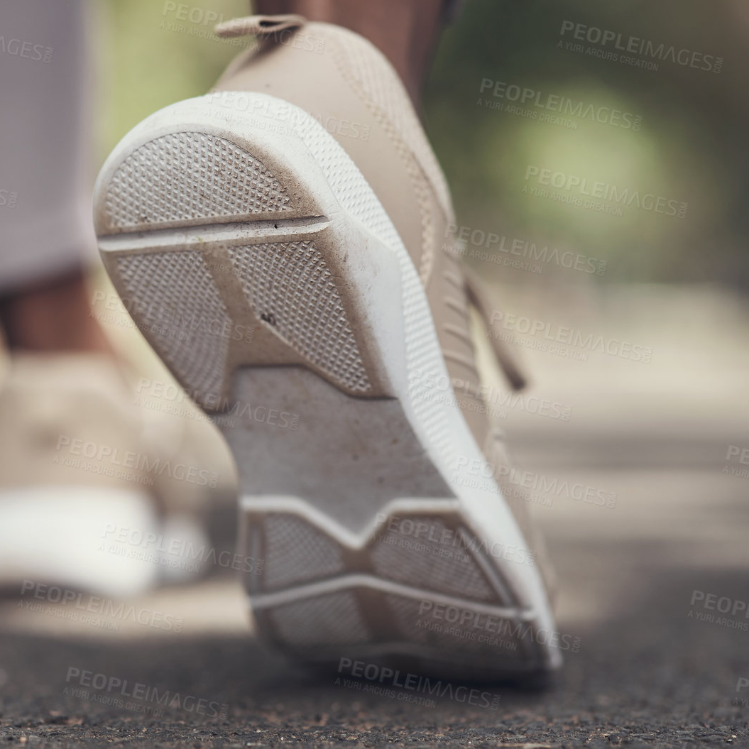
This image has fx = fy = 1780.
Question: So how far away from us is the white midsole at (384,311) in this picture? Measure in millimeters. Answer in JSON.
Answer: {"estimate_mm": 574}

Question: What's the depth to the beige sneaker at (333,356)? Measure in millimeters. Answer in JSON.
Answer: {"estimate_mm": 576}

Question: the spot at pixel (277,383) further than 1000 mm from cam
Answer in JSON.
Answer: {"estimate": false}

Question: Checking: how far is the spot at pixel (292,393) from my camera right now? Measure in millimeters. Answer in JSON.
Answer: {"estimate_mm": 587}

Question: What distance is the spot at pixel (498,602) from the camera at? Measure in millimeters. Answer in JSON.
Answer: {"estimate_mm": 594}

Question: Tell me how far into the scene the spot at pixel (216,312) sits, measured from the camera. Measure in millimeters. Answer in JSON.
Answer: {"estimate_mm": 581}

